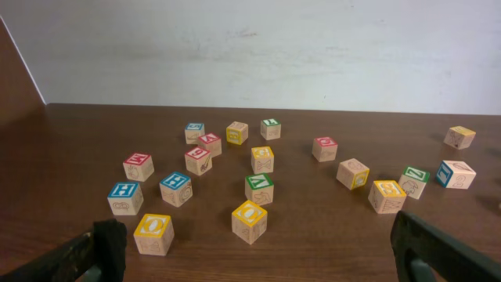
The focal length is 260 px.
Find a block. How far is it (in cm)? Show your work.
Location: (250, 222)
Edges: (234, 209), (264, 232)
Span in pixels = sqrt((264 - 234)^2 + (232 - 209)^2) = 38 px
Real span ≈ 4.5 cm
Distance from the camera = focal length * real span / span in pixels = 260 * 4.5 / 38 = 30.8 cm
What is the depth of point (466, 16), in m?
0.518
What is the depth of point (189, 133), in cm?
48.0
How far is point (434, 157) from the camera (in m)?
0.454
